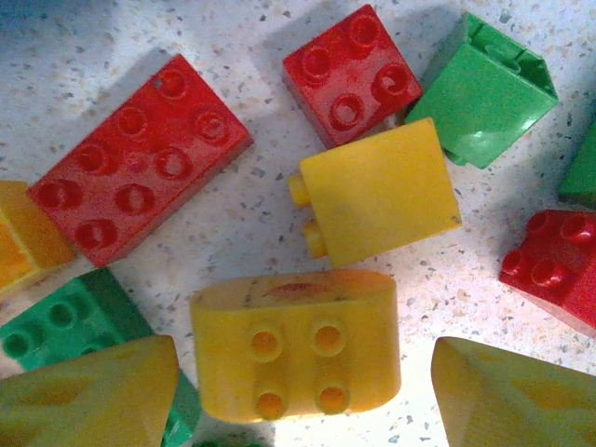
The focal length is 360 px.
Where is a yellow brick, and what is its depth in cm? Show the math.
Position in the image: (379, 191)
Edge pixels: (315, 215), (446, 171)
Size in the image = √((446 − 315)² + (215 − 171)²) = 138 px
Real size ≈ 3.7 cm
Depth = focal length × real size ÷ size in the image = 360 × 3.7 ÷ 138 = 9.7 cm
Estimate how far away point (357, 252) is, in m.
0.100
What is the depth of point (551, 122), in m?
0.129
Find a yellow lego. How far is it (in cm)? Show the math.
Position in the image: (291, 345)
Edge pixels: (196, 354), (397, 336)
Size in the image = √((397 − 196)² + (354 − 336)²) = 202 px
Real size ≈ 5.6 cm
Depth = focal length × real size ÷ size in the image = 360 × 5.6 ÷ 202 = 10.0 cm
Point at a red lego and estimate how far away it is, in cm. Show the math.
Position in the image: (172, 135)
Edge pixels: (65, 234), (216, 96)
Size in the image = √((216 − 65)² + (234 − 96)²) = 205 px
Real size ≈ 6.1 cm
Depth = focal length × real size ÷ size in the image = 360 × 6.1 ÷ 205 = 10.7 cm
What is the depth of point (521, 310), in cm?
13.5
